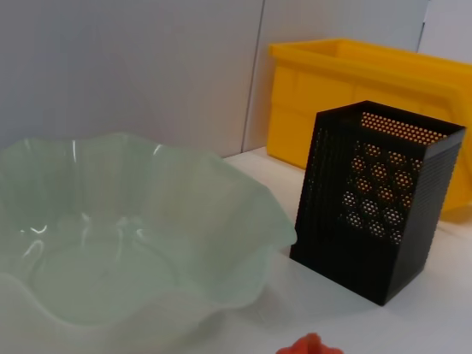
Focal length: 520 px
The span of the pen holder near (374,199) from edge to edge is 9.5 cm.
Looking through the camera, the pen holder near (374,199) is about 32.3 cm away.
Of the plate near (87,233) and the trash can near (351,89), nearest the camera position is the plate.
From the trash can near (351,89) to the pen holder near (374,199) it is 18.1 cm.
